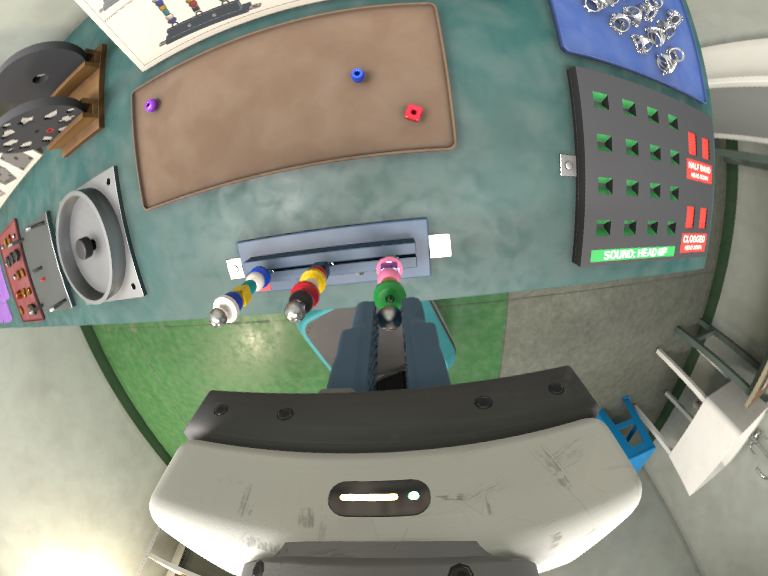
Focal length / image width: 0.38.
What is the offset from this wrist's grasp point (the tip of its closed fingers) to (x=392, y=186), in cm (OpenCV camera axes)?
(0.5, -11.1, 10.4)

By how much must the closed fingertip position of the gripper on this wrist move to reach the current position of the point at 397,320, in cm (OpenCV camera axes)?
(0.4, 0.2, -0.9)

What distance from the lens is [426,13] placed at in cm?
19.3

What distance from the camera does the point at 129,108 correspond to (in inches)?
8.63

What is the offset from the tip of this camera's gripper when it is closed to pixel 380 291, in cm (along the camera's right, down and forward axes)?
(-0.5, -1.3, 1.8)

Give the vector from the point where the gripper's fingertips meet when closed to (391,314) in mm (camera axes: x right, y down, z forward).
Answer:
(1, -1, -10)

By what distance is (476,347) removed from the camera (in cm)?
125.5

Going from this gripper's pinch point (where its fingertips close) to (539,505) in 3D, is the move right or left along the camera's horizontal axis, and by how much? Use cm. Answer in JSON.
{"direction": "right", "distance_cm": 2.5}

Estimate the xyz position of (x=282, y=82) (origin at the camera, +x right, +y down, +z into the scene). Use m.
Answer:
(-0.098, -0.198, 0.223)

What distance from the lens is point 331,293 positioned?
31.1 cm

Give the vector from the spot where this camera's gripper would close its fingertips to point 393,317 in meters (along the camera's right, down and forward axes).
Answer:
(0.002, 0.000, -0.010)

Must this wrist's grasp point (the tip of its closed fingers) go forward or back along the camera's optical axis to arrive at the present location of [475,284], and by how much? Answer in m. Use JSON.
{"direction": "forward", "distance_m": 0.141}

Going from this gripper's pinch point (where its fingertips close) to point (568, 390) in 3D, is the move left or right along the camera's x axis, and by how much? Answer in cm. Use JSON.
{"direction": "right", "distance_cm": 4.5}

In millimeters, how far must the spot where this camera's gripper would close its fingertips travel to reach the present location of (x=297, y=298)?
63

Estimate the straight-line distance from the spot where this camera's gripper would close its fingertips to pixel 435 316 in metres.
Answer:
0.821

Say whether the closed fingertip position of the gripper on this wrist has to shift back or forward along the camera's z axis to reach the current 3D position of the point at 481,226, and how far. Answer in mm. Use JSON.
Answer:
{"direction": "forward", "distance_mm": 117}

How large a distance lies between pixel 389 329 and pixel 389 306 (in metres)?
0.012

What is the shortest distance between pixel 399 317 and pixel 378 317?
0.037 feet

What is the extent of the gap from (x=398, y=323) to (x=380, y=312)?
0.037 feet

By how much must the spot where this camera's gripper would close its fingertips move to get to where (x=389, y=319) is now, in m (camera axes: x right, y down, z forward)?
(0.000, 0.001, -0.011)
